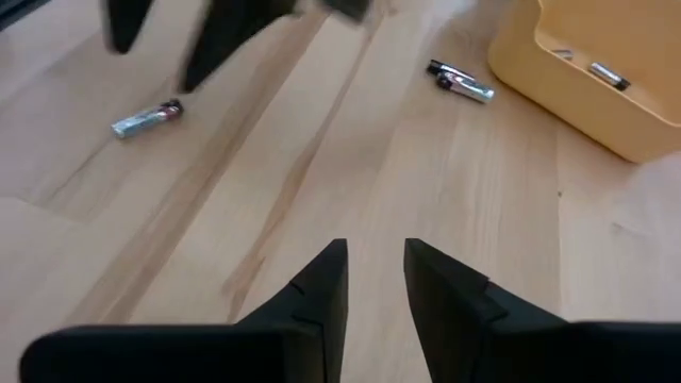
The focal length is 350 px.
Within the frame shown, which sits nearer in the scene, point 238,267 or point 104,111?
point 238,267

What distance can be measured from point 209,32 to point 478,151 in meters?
0.21

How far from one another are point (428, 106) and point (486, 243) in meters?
0.12

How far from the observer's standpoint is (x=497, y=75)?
1.069ft

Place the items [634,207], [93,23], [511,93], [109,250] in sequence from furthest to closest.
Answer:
[511,93] > [634,207] > [93,23] > [109,250]

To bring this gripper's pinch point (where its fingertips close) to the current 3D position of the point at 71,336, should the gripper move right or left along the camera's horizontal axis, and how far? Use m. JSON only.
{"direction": "left", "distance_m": 0.038}

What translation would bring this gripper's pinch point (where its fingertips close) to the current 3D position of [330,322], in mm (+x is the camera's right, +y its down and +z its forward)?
(-13, 7, -41)

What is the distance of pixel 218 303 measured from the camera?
0.18m

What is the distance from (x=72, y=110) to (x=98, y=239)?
0.10m

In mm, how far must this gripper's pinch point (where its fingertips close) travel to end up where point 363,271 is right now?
101

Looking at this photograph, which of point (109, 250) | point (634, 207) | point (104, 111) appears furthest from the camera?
point (634, 207)

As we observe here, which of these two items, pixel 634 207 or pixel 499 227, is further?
pixel 634 207

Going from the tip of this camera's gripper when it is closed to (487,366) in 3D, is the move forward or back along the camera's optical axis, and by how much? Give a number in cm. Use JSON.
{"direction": "back", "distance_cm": 5.3}

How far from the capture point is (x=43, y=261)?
17.2cm

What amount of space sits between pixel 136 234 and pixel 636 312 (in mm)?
324

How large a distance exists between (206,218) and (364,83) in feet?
0.56

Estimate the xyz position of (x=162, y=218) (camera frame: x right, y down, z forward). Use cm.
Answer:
(-10.3, 1.5, 19.6)

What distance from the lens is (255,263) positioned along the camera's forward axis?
19.4cm

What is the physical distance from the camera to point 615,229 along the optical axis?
268 mm

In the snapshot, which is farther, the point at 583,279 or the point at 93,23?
the point at 93,23

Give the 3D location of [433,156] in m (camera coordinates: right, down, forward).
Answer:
(0.070, -0.027, 0.265)

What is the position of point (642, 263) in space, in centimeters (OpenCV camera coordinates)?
(22.6, 5.4, 25.6)

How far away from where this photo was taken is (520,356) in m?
0.05

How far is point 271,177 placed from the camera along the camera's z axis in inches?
8.86

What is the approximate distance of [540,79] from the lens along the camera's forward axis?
0.984ft

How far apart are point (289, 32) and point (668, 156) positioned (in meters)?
0.38

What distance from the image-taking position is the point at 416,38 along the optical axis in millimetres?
340
